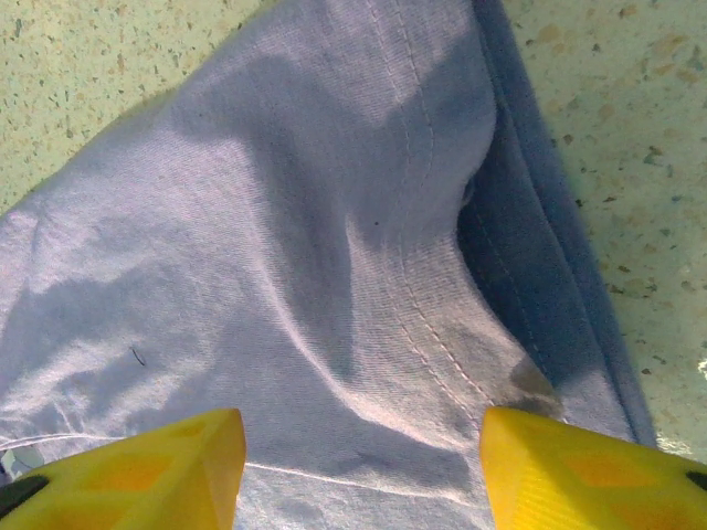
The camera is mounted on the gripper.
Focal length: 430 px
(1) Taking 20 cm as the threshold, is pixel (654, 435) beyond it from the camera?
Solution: no
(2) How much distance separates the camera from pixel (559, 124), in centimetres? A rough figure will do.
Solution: Its depth is about 9 cm.
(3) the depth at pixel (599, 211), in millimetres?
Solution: Approximately 94 mm.
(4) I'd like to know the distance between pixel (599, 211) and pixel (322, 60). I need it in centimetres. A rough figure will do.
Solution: approx 7 cm
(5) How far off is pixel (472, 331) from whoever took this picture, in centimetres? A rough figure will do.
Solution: That's 9 cm.
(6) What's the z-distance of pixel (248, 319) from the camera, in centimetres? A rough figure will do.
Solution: That's 15 cm.
